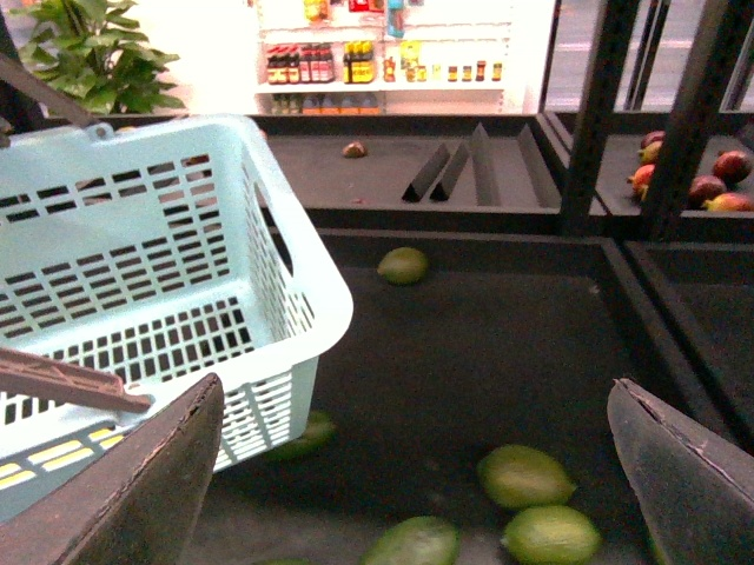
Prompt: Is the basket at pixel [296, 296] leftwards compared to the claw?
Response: yes

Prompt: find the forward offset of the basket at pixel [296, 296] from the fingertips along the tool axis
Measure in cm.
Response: 22.7cm

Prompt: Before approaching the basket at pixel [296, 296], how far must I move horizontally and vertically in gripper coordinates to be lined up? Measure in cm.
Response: left by 7.0cm / down by 11.2cm

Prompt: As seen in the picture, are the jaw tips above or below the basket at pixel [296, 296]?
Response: below

